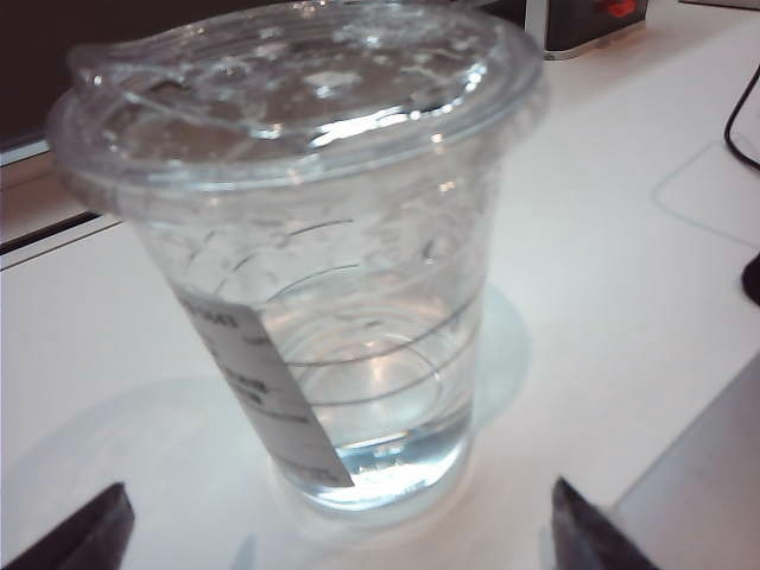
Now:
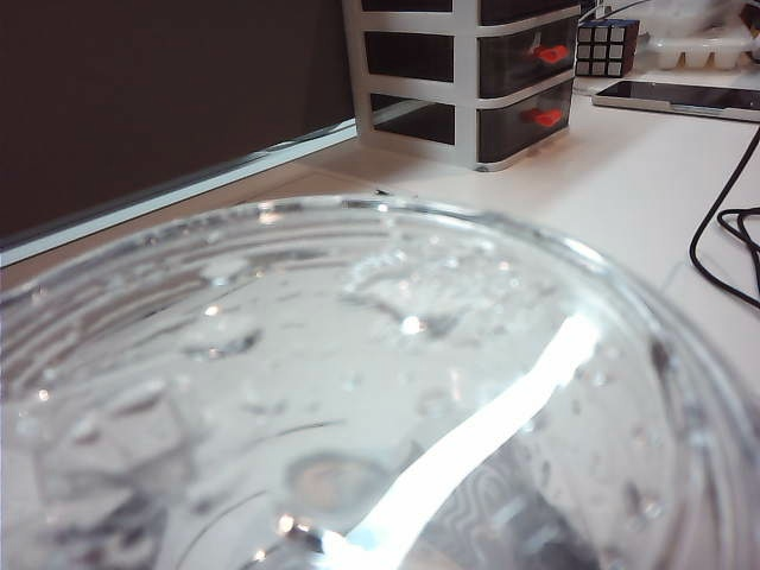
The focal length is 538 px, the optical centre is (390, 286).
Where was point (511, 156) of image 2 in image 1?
[579, 45]
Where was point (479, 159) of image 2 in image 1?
[546, 47]
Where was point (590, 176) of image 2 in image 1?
[654, 67]
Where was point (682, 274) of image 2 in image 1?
[712, 152]
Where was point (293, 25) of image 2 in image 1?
out of view
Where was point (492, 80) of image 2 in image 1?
out of view
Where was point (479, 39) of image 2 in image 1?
out of view
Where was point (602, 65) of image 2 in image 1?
out of view
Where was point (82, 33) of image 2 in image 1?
out of view
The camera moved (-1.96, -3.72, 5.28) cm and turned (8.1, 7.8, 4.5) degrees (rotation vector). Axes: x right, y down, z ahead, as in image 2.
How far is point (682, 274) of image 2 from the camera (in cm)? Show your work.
In image 1: (712, 152)
Lens distortion: small
Corrected for the turn = (712, 152) rotated by (-8.1, -7.8, -4.5) degrees = (605, 217)
Shift in x = 605 - 682 = -77 px
Pixels from centre = 605 - 390 = 215 px
Depth = (focal length * move right - pixels from centre * move ahead) / shift = (538 * (-1.96) - 215 * 5.28) / (-77) = (-1054.48 - 1135.2) / (-77) = -2189.68 / (-77) = 28.4 cm
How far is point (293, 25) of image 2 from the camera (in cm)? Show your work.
In image 1: out of view, so can't triangulate
Estimated depth ≈ 45.0 cm
